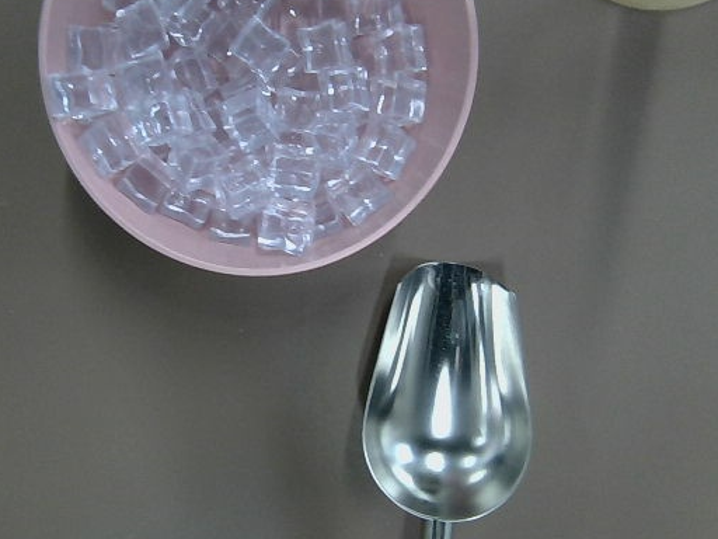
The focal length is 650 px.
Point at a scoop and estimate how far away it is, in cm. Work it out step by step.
Pixel: (446, 433)
Endpoints: (363, 435), (530, 435)
Apparent size = 530 - 363 = 167 px
Physical size ≈ 9.8 cm
Depth = focal length * physical size / apparent size = 650 * 9.8 / 167 = 38.1 cm
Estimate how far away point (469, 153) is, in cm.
39.3
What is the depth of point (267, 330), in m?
0.407
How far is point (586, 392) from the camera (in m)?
0.412
